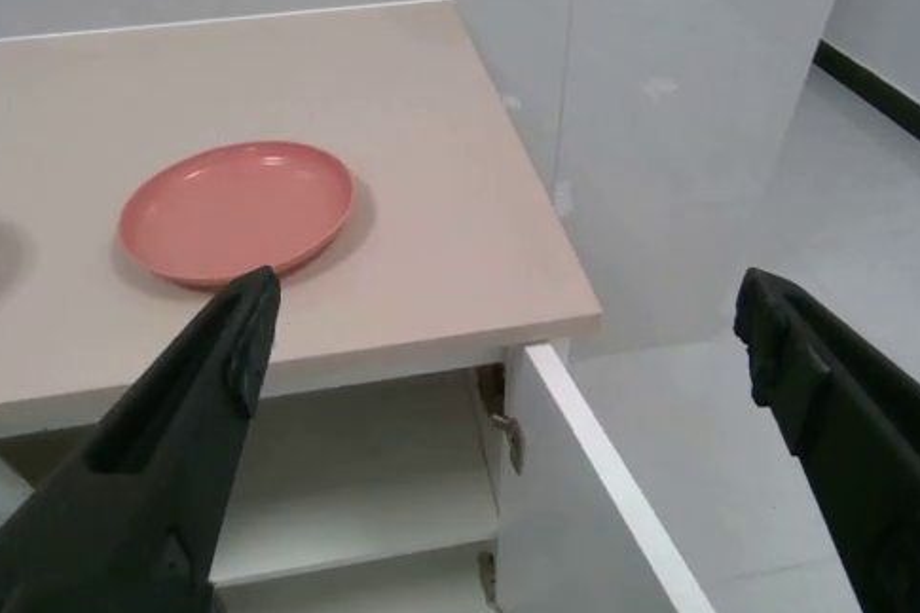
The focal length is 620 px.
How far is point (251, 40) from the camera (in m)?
0.68
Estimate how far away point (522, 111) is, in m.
0.94
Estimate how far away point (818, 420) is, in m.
0.10
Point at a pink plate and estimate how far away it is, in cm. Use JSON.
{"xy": [241, 209], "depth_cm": 47.0}
